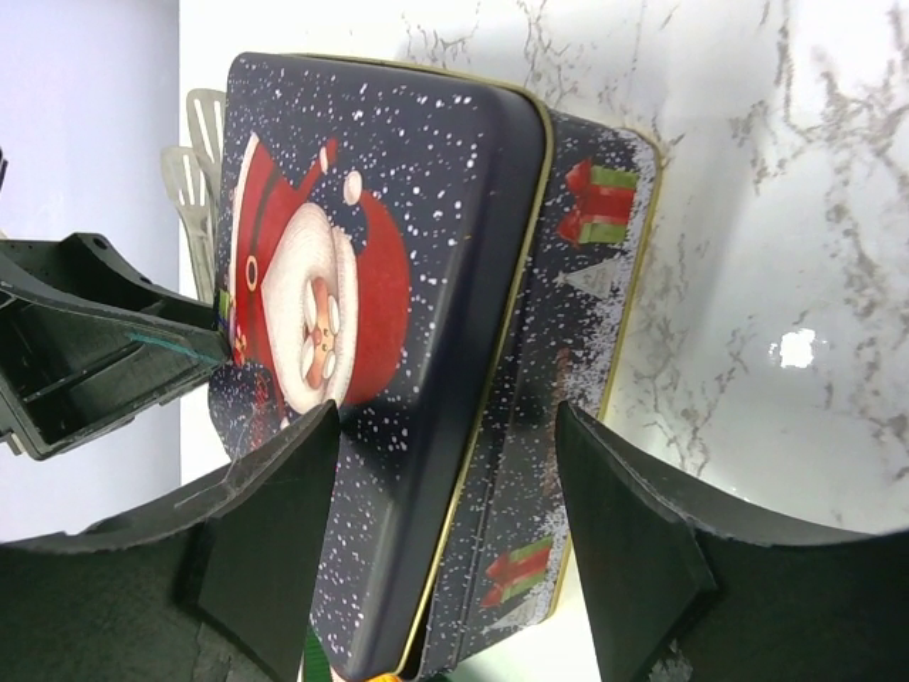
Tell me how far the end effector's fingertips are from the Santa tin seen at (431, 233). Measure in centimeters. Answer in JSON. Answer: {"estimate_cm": 5.2}
